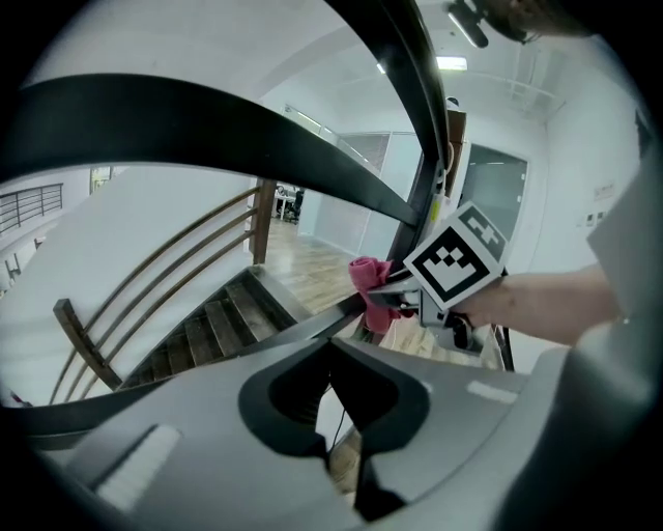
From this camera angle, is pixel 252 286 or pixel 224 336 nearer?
pixel 224 336

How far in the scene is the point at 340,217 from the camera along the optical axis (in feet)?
9.02

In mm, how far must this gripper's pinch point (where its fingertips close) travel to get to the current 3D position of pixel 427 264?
92

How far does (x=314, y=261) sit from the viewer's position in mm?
1886

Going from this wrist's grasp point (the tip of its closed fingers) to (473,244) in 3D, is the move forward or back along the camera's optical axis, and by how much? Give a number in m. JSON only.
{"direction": "back", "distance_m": 0.023}

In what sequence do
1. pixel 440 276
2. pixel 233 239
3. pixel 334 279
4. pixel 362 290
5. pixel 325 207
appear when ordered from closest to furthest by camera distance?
pixel 440 276, pixel 362 290, pixel 233 239, pixel 334 279, pixel 325 207

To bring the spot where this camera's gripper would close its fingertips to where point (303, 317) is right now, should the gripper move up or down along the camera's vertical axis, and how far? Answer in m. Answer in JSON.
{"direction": "down", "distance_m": 0.274}

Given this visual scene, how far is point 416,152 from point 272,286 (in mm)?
2465

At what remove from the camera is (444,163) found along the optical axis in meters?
0.29

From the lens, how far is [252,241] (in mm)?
1321

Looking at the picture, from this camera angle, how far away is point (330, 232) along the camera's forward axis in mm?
2925

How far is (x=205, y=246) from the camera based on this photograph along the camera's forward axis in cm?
104.3

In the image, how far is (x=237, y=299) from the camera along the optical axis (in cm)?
112.2

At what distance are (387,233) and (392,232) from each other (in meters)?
0.07

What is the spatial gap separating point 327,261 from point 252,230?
3.343ft

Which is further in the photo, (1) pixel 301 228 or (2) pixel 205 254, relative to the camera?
(1) pixel 301 228

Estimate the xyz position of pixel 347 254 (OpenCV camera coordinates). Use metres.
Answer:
(0.314, -0.182, 2.600)

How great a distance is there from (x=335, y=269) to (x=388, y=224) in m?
1.12

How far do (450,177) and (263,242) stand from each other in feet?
4.51

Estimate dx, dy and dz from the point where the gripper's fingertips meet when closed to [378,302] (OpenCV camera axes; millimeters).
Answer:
(63, -1, 104)

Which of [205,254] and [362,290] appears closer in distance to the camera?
[362,290]

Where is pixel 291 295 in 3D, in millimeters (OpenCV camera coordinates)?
(-277, 221, 1134)

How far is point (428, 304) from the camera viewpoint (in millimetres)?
144

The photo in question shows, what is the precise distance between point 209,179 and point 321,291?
123.0 centimetres

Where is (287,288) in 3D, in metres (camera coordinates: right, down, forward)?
(-0.323, 0.183, 1.190)

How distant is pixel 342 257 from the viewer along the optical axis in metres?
2.34

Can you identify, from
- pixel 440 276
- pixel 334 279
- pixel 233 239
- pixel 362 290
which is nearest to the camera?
pixel 440 276
